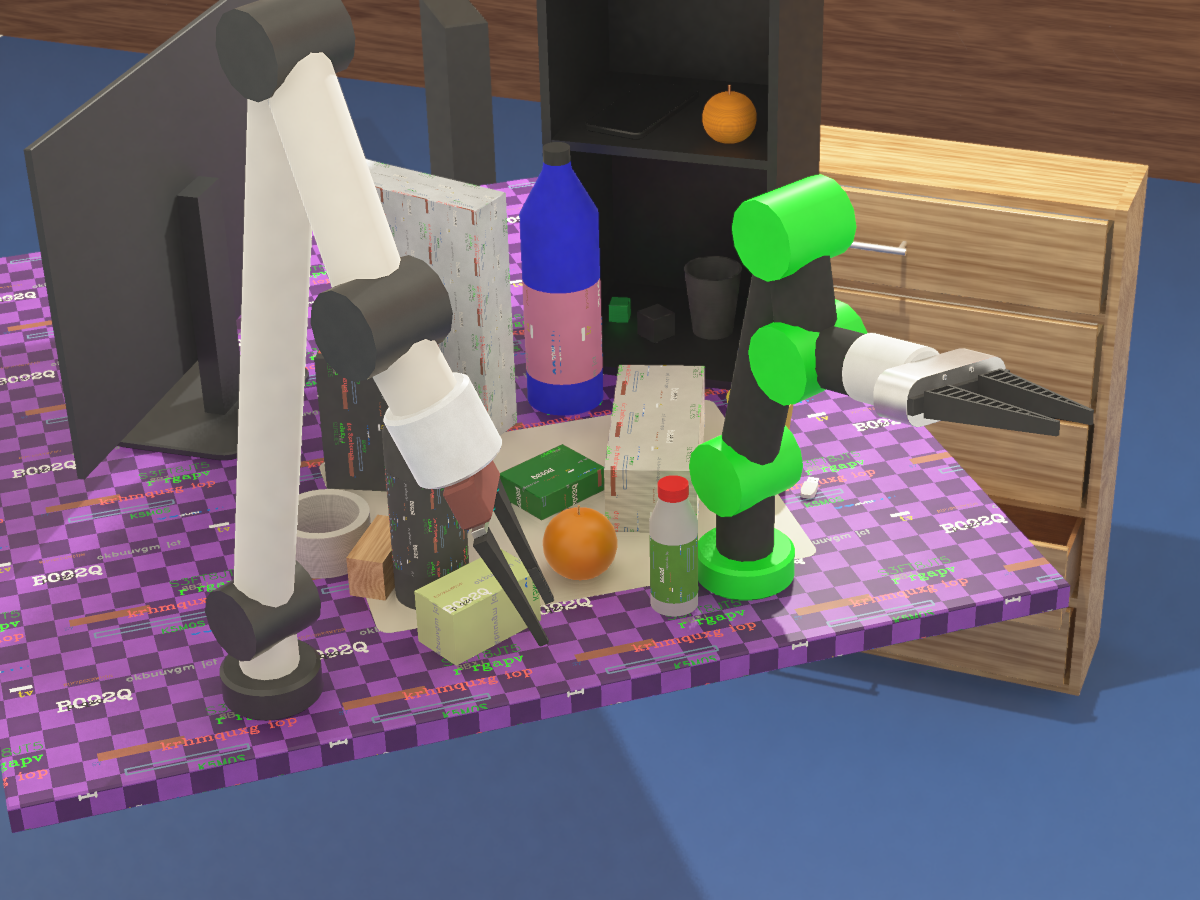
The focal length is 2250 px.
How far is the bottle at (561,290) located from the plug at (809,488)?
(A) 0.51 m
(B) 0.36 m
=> B
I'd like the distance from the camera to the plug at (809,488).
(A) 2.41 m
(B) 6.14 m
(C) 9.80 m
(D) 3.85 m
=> A
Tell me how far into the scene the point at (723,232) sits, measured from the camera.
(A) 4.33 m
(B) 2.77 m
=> B
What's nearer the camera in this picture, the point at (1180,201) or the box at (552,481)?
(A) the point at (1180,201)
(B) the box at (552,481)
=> B
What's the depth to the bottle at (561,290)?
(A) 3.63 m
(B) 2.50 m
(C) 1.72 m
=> B
